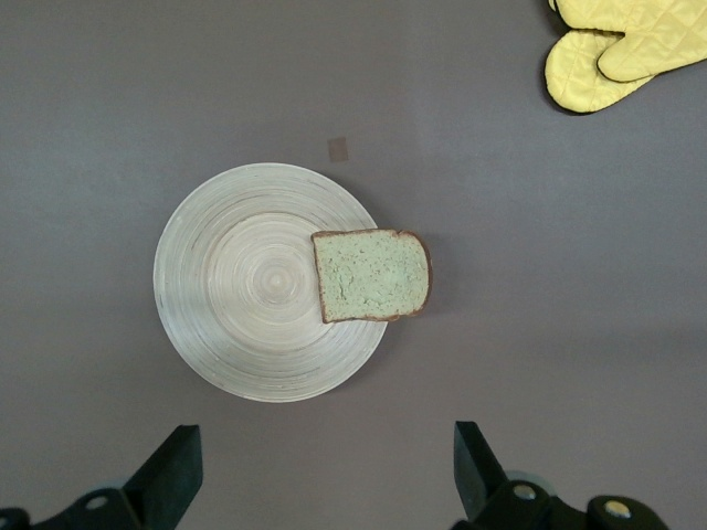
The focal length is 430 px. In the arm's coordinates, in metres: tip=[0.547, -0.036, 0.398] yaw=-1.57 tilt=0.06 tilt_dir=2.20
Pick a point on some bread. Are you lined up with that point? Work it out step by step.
Bread: at (373, 273)
Where the gripper would land: (364, 283)
Gap right in the image ≈ 0.013 m
Gap up in the image ≈ 0.013 m
Image right, in the arm's axes = (cos(yaw), sin(yaw)) = (cos(-1.57), sin(-1.57)) = (0.001, -1.000)
Image up, in the arm's axes = (-sin(yaw), cos(yaw)) = (1.000, 0.001)
Move = gap right * image right + gap up * image up = 0.013 * (0.001, -1.000) + 0.013 * (1.000, 0.001) = (0.013, -0.013) m
Goal = tip + move = (0.547, -0.036) + (0.013, -0.013) = (0.560, -0.049) m
Length of the move = sqrt(0.013^2 + (-0.013)^2) = 0.018 m
Lined up (within 0.02 m)? 0.018 < 0.02, so yes
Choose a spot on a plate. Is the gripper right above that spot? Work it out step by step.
Plate: at (236, 286)
Where the gripper would land: (364, 283)
Gap right in the image ≈ -0.170 m
Gap up in the image ≈ -0.007 m
Image right, in the arm's axes = (cos(yaw), sin(yaw)) = (cos(-1.57), sin(-1.57)) = (0.001, -1.000)
Image up, in the arm's axes = (-sin(yaw), cos(yaw)) = (1.000, 0.001)
Move = gap right * image right + gap up * image up = -0.170 * (0.001, -1.000) + (-0.007) * (1.000, 0.001) = (-0.007, 0.170) m
Goal = tip + move = (0.547, -0.036) + (-0.007, 0.170) = (0.540, 0.134) m
Length of the move = sqrt((-0.007)^2 + 0.170^2) = 0.170 m
Lined up (within 0.02 m)? 0.170 >= 0.02, so no
